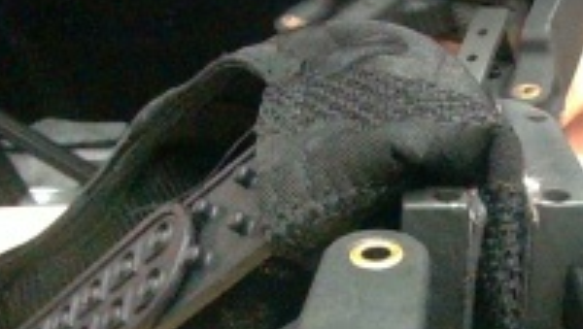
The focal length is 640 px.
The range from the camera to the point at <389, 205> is 3.4in.
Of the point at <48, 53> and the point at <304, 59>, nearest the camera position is the point at <304, 59>.
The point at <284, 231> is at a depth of 3.5in.
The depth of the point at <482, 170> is 3.3in.
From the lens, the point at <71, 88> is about 63.2in away.
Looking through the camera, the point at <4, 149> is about 62.6in away.
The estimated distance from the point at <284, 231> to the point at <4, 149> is 64.2in.
